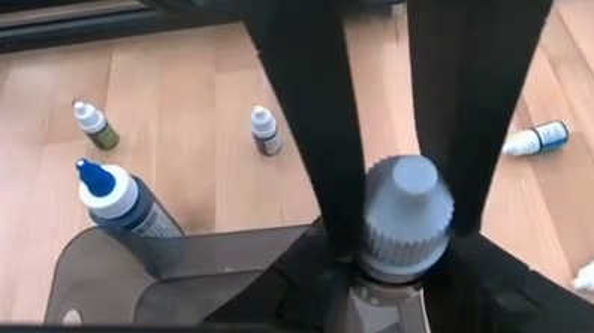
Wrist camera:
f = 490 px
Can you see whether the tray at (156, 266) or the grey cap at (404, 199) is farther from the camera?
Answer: The tray.
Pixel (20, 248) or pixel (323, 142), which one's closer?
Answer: Pixel (323, 142).
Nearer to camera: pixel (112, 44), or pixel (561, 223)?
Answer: Pixel (561, 223).
